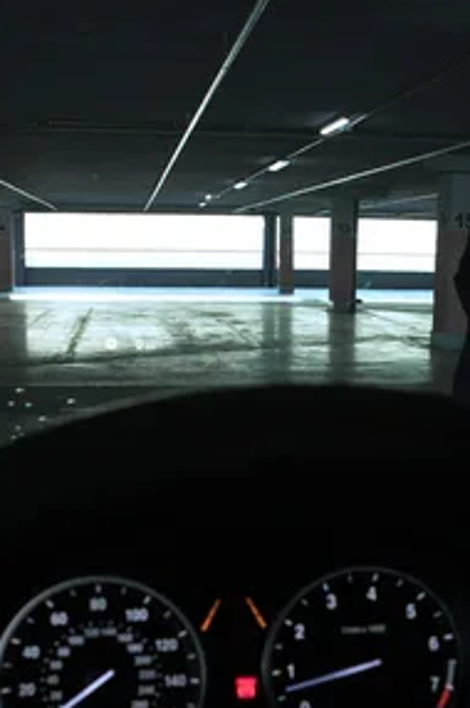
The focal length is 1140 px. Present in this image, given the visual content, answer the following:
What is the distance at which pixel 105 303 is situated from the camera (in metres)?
35.5

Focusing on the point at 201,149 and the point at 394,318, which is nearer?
the point at 201,149

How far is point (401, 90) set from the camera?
1311cm

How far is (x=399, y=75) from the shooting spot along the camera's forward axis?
1205 centimetres

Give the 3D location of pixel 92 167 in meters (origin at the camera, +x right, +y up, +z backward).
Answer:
(-2.96, 3.89, -24.49)

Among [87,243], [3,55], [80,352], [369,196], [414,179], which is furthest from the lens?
[87,243]

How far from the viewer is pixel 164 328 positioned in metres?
25.0

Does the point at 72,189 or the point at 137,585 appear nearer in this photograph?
the point at 137,585

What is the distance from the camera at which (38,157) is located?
74.0 ft

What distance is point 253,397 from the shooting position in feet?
4.38

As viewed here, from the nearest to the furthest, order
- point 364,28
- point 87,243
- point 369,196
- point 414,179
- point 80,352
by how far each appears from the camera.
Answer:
point 364,28
point 80,352
point 414,179
point 369,196
point 87,243

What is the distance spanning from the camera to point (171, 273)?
157 ft

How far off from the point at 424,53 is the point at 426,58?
29 centimetres

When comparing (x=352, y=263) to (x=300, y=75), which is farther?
(x=352, y=263)

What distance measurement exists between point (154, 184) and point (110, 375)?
14.5m

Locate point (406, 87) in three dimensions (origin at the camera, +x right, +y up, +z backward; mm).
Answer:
(1936, 2974, -12909)

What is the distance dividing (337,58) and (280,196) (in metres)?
23.0

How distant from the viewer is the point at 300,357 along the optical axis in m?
19.1

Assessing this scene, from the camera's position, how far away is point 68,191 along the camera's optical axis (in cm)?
3437

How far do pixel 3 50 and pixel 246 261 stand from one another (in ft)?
122

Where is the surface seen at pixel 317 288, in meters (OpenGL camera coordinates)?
(3.62, 2.84, -49.68)

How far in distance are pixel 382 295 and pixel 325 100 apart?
3100cm

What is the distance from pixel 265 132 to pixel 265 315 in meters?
12.7
